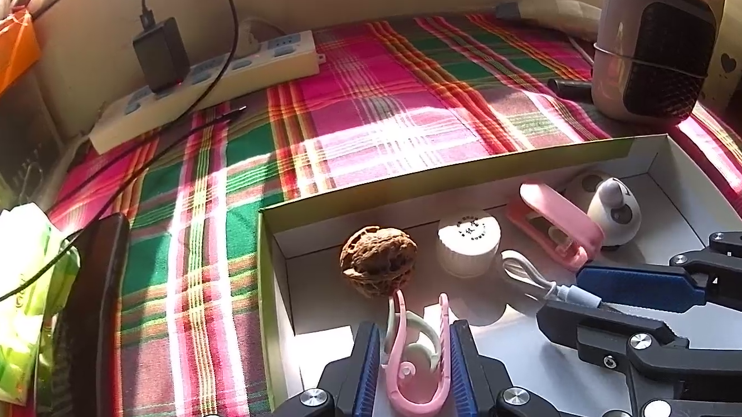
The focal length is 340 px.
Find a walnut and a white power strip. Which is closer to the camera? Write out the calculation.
Walnut: pixel (377, 258), depth ~ 12.8 cm
White power strip: pixel (287, 57), depth ~ 25.8 cm
Comparison: 12.8 < 25.8
Answer: walnut
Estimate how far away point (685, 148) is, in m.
0.23
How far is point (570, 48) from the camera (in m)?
0.34
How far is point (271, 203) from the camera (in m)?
0.18
